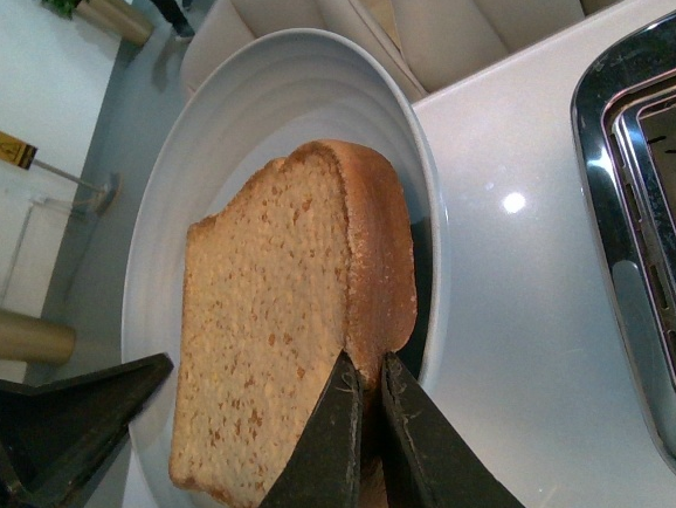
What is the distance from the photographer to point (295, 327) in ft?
0.426

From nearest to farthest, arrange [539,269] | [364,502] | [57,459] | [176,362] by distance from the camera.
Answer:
[364,502] → [57,459] → [176,362] → [539,269]

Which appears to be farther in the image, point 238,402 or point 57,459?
point 57,459

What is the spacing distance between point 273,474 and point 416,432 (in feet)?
0.238

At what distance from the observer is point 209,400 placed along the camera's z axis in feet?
0.575

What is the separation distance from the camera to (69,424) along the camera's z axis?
0.206 metres

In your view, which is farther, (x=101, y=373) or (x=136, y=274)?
(x=136, y=274)

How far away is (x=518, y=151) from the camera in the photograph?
512mm

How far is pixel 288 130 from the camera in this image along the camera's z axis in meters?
0.205

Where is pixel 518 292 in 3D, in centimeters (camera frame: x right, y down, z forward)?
(17.6, 3.7, 45.6)

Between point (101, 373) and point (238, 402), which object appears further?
point (101, 373)

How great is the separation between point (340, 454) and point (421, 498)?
0.013 metres

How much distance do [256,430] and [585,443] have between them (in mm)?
341

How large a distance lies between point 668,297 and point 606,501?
23.1cm

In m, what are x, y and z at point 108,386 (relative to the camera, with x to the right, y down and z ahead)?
(-0.110, 0.063, 0.218)

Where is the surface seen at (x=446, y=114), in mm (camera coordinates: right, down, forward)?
(138, -179, 600)

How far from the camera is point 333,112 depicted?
18.1 centimetres

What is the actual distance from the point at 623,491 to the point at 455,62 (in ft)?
1.801

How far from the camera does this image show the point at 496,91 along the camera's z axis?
0.562 m

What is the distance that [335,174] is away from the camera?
0.404 ft

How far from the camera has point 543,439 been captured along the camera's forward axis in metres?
0.397

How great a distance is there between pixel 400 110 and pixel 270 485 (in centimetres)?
11.6

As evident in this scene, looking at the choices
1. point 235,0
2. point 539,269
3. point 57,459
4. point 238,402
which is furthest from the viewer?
point 235,0
